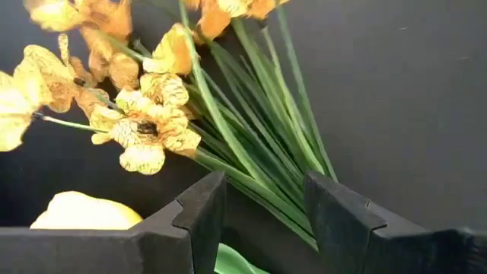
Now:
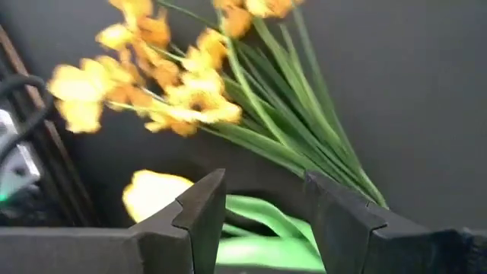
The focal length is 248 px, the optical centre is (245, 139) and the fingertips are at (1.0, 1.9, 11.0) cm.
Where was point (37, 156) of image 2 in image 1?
out of view
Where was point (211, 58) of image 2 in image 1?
[176, 58]
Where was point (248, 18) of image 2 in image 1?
[227, 18]
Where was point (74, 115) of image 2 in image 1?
out of view
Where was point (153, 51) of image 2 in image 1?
[106, 41]
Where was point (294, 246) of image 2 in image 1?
out of view
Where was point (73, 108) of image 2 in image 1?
out of view
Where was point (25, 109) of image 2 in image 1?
out of view
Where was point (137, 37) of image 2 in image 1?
[85, 19]
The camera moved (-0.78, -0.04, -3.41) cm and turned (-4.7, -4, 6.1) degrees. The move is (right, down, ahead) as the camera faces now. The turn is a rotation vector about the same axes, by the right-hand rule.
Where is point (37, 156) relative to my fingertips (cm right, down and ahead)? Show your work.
Match in image 1: out of view, so can't triangulate
Depth by eye ≈ 16.3 cm
Right of the camera ≈ -13.9 cm
Down from the camera ≈ 1.1 cm
Offset = (right, down, depth) - fingertips = (-13.9, 1.1, 16.3) - (1.0, 1.9, 11.0) = (-14.9, -0.8, 5.3) cm
Between the fingers? no
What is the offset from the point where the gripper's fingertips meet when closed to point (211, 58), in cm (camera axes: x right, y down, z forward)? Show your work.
Match in image 1: (176, 58)
Lens distortion: small
Corrected for the turn = (176, 58) rotated by (4.7, 4, -6.1) degrees = (183, 44)
Shift in x = 183 - 211 = -28 px
Pixels from centre = 183 - 245 = -62 px
Depth = (focal length * move right - pixels from centre * move ahead) / shift = (248 * (-0.78) - (-62) * (-3.41)) / (-28) = (-193.44 - 211.42) / (-28) = -404.86 / (-28) = 14.5 cm
Right of the camera = (x - centre x) * depth / focal length = (211 - 245) * 14.5 / 248 = -2.0 cm
Down from the camera = (y - centre y) * depth / focal length = (58 - 139) * 14.5 / 248 = -4.7 cm
Offset = (right, down, depth) - fingertips = (-2.0, -4.7, 14.5) - (1.0, 1.9, 11.0) = (-3.0, -6.6, 3.5) cm
Between the fingers? no
